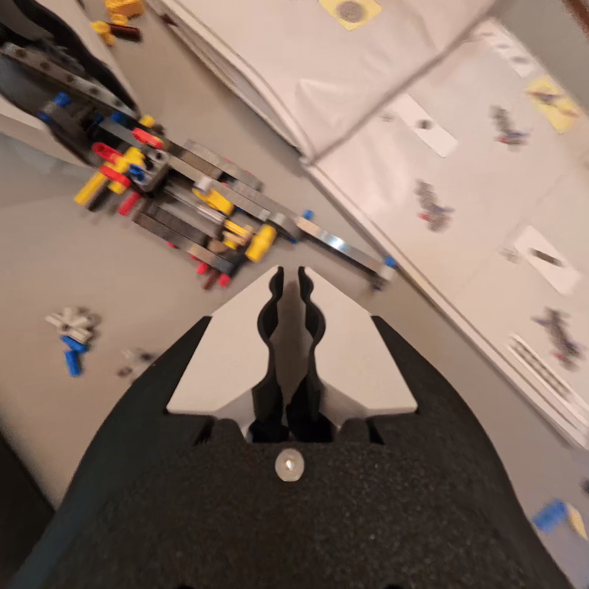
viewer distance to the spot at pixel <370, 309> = 16.8 cm.
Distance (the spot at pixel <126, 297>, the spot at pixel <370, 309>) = 15.7 cm.
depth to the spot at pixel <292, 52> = 16.0 cm.
